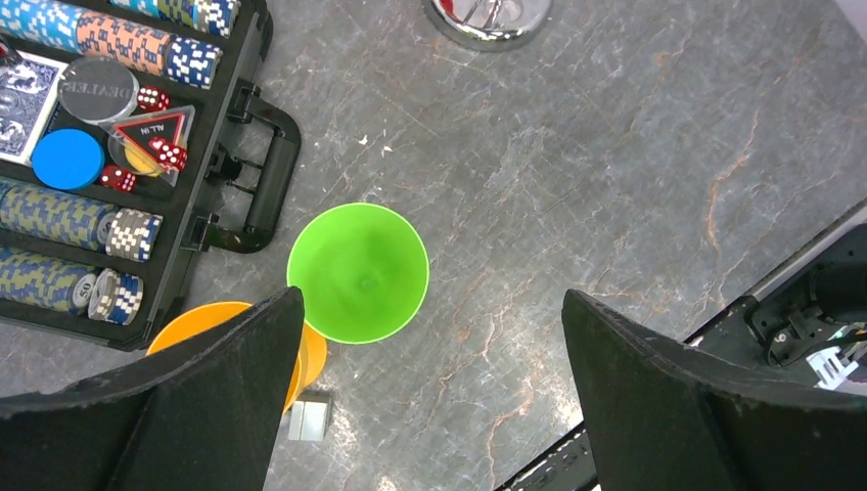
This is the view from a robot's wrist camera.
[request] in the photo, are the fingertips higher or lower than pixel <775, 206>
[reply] Lower.
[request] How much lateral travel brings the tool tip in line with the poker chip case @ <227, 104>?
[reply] Left 180 mm.
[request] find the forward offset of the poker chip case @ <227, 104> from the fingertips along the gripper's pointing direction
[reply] 256 mm.
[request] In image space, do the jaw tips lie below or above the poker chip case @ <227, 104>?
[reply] Below.
